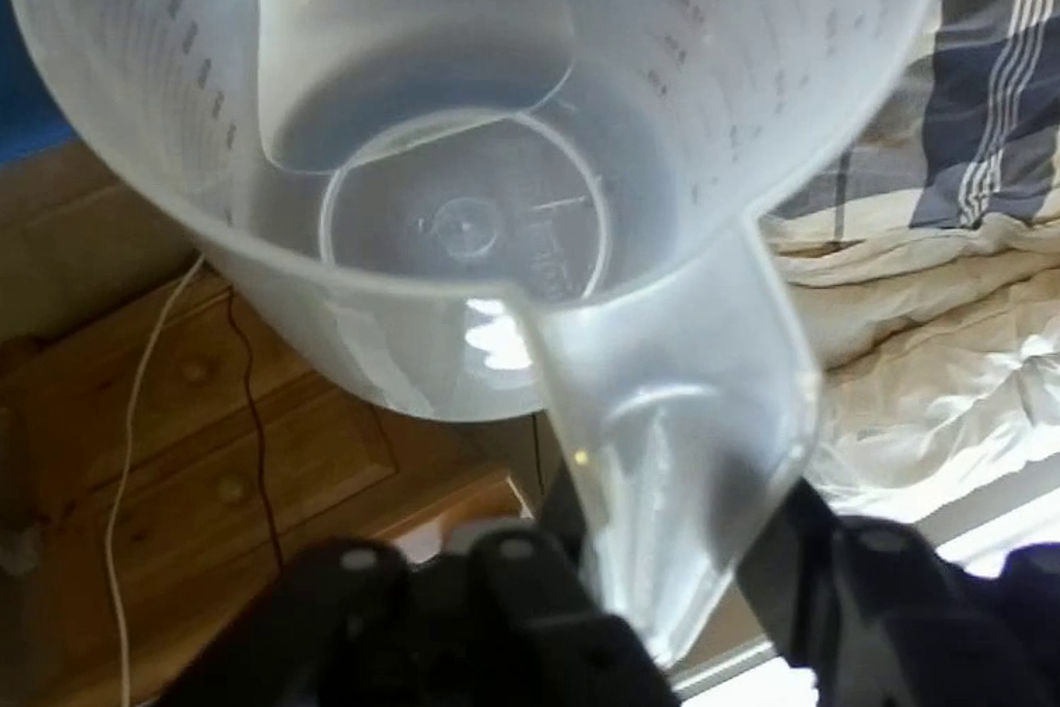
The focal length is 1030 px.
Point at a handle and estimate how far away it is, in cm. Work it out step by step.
Pixel: (676, 365)
Endpoints: (580, 492), (816, 400)
Apparent span = √((816 - 580)² + (492 - 400)²) = 253 px
Actual span ≈ 3.6 cm
Distance from the camera = focal length · actual span / apparent span = 1030 · 3.6 / 253 = 14.7 cm
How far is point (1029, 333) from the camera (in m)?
1.32
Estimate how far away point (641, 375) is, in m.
0.15
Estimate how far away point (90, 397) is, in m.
1.58
